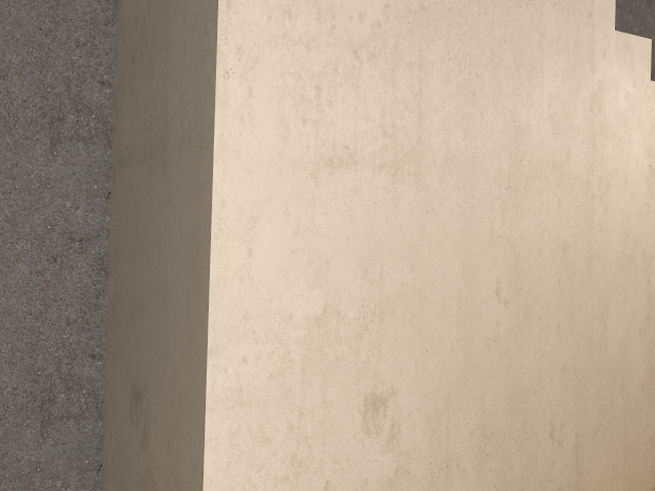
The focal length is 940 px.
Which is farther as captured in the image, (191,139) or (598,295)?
(598,295)

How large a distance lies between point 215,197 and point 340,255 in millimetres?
493

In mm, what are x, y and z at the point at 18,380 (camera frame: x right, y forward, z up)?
(-1072, 3305, -470)

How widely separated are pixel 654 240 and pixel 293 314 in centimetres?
187

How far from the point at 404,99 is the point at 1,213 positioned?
1.44 m

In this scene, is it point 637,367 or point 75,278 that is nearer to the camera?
point 75,278

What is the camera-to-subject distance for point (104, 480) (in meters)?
3.45

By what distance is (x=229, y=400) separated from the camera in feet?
9.40

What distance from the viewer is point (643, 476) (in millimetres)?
4027

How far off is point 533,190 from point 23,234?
6.19 ft

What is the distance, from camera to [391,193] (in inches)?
126

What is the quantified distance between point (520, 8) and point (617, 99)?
0.66 m

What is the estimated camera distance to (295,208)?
2.98m

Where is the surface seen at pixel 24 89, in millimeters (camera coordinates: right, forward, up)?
(-1052, 3287, 546)

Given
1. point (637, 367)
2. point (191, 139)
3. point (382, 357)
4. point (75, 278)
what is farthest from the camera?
point (637, 367)

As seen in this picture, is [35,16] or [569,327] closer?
[35,16]

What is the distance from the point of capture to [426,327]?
330cm

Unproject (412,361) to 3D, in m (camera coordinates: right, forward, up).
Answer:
(0.30, 3.27, -0.41)

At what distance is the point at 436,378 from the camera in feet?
10.9

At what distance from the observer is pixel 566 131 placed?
370 cm

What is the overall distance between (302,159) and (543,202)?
1.13 metres

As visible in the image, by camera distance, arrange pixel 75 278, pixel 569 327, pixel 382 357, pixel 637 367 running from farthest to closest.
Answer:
1. pixel 637 367
2. pixel 569 327
3. pixel 75 278
4. pixel 382 357

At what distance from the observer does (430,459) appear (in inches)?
131
